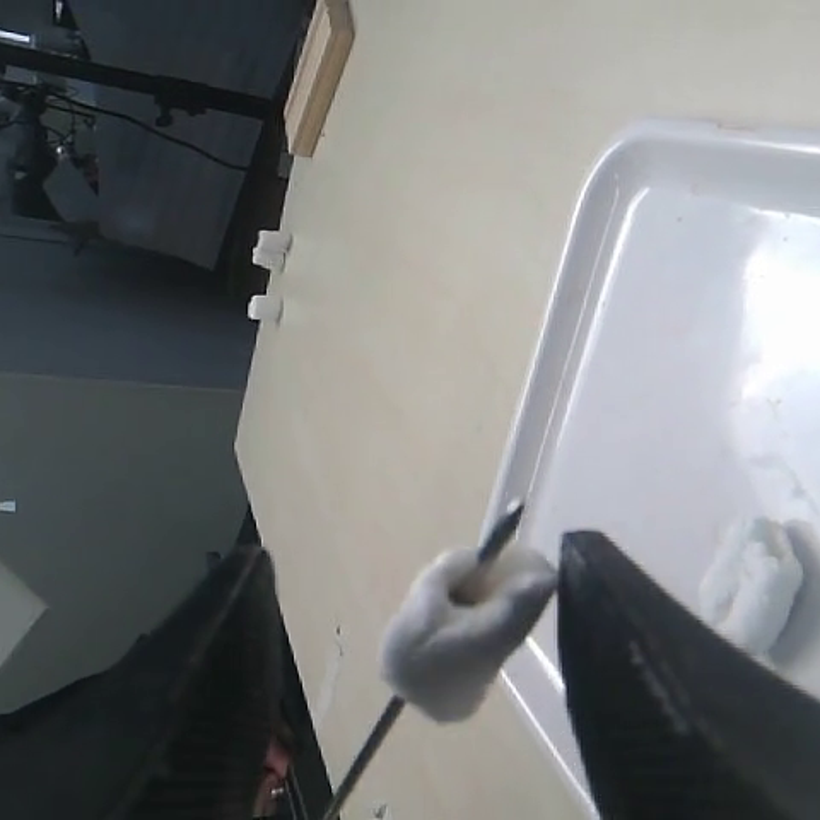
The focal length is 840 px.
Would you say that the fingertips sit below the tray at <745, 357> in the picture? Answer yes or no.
Yes.

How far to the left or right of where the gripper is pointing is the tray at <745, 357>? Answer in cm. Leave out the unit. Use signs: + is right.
8.6

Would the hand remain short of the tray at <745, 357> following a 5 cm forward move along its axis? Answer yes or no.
Yes.

